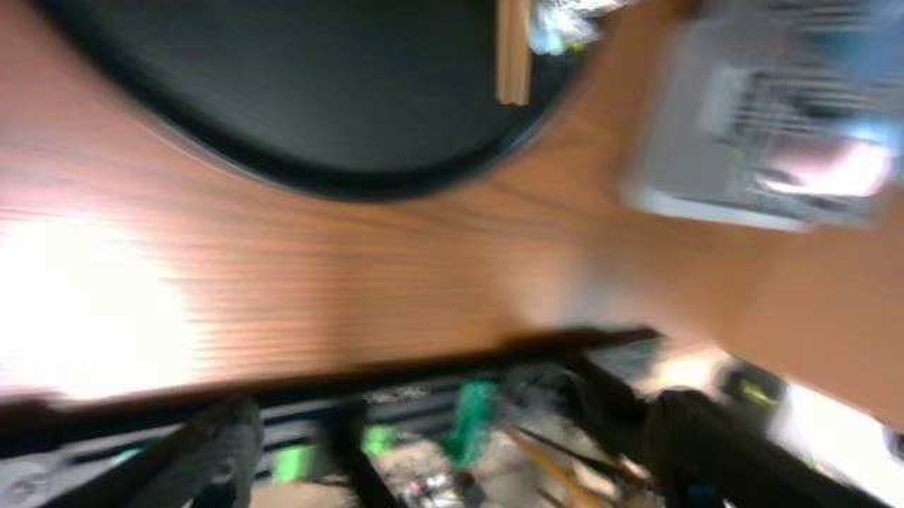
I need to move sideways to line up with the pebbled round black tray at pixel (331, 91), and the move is 6.8cm left.
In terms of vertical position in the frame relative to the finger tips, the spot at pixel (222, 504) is further down.
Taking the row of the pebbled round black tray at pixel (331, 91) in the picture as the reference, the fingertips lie below it.
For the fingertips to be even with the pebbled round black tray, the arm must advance 19.4cm.
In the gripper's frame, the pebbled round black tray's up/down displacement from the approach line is 4.2cm up.
